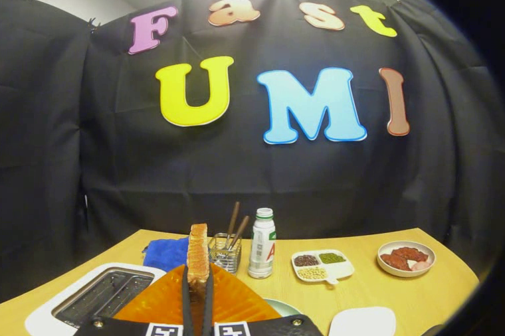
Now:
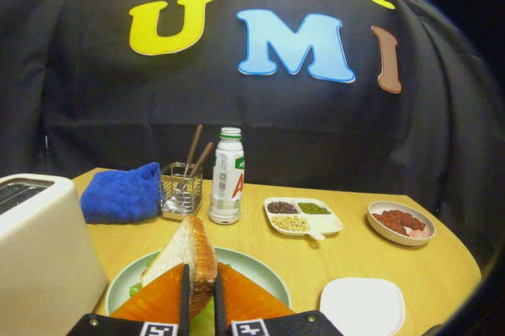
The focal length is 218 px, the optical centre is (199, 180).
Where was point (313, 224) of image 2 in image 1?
[330, 272]
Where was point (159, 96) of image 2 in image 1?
[195, 165]
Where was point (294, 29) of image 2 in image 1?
[310, 90]
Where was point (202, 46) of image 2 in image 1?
[229, 114]
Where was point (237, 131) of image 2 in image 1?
[269, 212]
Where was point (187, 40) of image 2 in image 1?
[216, 110]
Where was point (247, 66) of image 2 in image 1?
[271, 136]
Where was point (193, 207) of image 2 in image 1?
[235, 266]
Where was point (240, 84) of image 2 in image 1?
[265, 153]
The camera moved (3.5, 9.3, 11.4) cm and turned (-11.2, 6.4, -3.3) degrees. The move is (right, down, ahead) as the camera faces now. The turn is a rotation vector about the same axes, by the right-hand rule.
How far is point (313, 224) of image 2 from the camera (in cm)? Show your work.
In image 1: (330, 272)
Lens distortion: too large to triangulate
Depth: about 38.6 cm
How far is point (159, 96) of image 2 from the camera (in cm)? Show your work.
In image 1: (195, 165)
Lens distortion: too large to triangulate
Depth: about 64.5 cm
